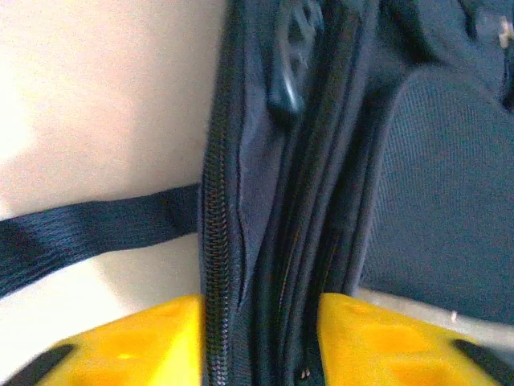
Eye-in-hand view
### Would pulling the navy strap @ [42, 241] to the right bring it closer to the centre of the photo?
yes

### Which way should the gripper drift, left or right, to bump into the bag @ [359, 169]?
right

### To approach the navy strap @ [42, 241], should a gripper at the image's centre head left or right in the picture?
left

